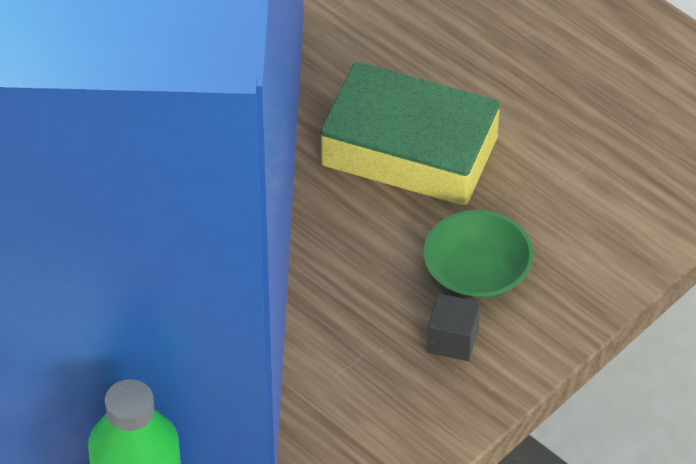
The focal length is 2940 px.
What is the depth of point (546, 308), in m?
2.067
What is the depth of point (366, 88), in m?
2.143
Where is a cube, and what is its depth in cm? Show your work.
Position in the image: (453, 327)
Edges: (447, 356), (459, 298)
Span in the image = √((459 − 447)² + (356 − 298)²) = 59 px
Real span ≈ 4.1 cm
Distance from the camera = focal length × real span ÷ span in the image = 2940 × 4.1 ÷ 59 = 204.3 cm
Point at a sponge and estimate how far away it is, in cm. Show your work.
Position in the image: (409, 133)
Edges: (331, 110), (488, 155)
Span in the image = √((488 − 331)² + (155 − 110)²) = 163 px
Real span ≈ 11.9 cm
Distance from the camera = focal length × real span ÷ span in the image = 2940 × 11.9 ÷ 163 = 214.6 cm
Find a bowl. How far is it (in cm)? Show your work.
Position in the image: (478, 254)
Edges: (423, 254), (533, 254)
Span in the image = 533 − 423 = 110 px
Real span ≈ 7.7 cm
Distance from the camera = focal length × real span ÷ span in the image = 2940 × 7.7 ÷ 110 = 205.8 cm
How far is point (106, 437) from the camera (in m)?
1.837
